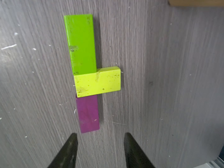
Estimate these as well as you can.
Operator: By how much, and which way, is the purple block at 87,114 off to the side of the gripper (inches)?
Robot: 0.9 in left
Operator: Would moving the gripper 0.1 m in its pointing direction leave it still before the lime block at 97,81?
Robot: no
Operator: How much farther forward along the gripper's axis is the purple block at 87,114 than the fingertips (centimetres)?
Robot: around 5.0 cm
